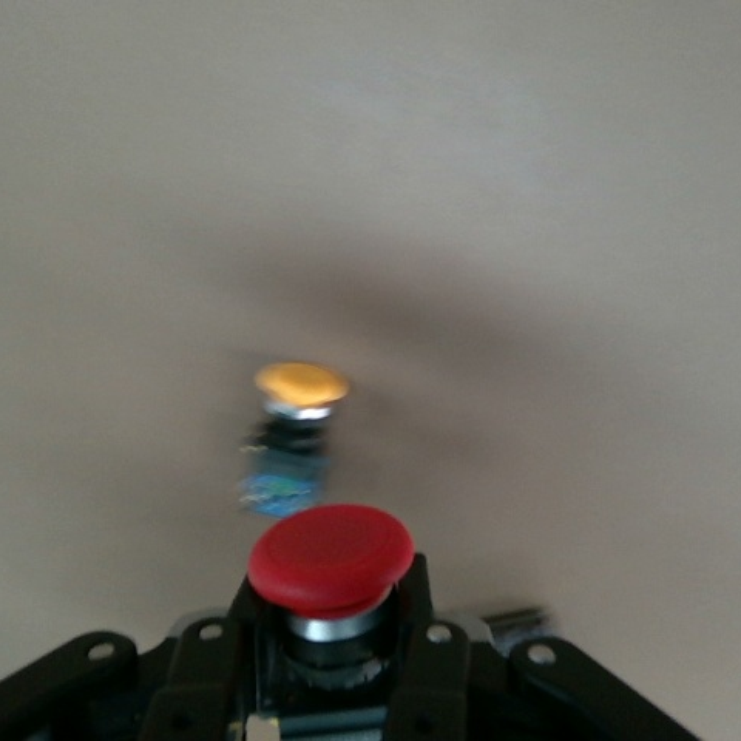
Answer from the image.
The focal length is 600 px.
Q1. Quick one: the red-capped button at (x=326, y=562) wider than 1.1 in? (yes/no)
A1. yes

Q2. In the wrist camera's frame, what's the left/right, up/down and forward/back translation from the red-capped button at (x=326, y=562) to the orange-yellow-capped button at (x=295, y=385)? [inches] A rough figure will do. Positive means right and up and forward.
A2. [-1, +2, +6]

